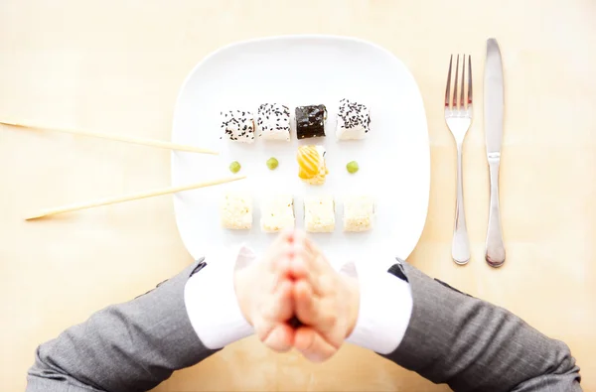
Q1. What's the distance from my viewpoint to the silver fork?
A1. 74.4 cm

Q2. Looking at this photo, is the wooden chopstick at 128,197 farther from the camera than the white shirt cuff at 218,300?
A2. Yes

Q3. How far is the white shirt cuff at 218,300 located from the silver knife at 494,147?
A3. 31.3 cm

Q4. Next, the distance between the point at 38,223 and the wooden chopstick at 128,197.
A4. 10.5 cm

